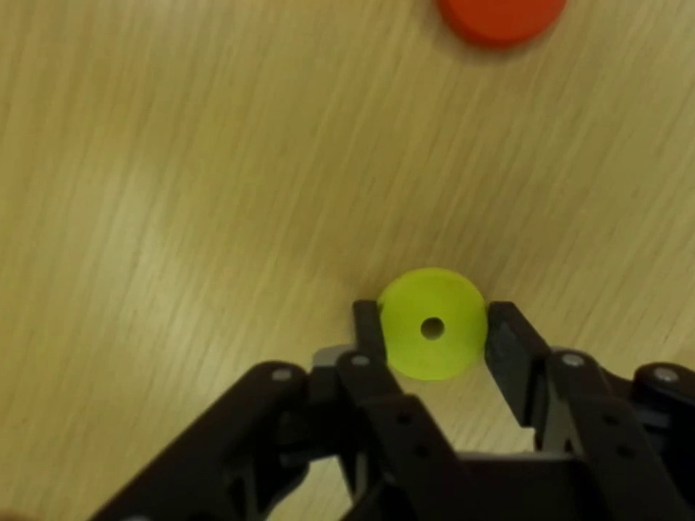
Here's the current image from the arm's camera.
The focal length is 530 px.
> how far away is the table seen at (164, 181) from the camera in this shot
Answer in cm. Roughly is fine. Return JSON.
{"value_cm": 17}
> Does the spot at pixel (544, 362) lie farther from the camera than the yellow tile seen at (431, 352)? Return JSON.
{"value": false}
> what depth is the spot at pixel (471, 63) at
Answer in cm. Roughly is fine. Return JSON.
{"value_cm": 16}
> Checking: how far is the spot at pixel (394, 119) from my camera right now (cm)? Roughly is fine. Return JSON.
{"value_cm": 16}
> distance camera the spot at pixel (637, 191)
Answer in cm. Roughly is fine. Return JSON.
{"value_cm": 17}
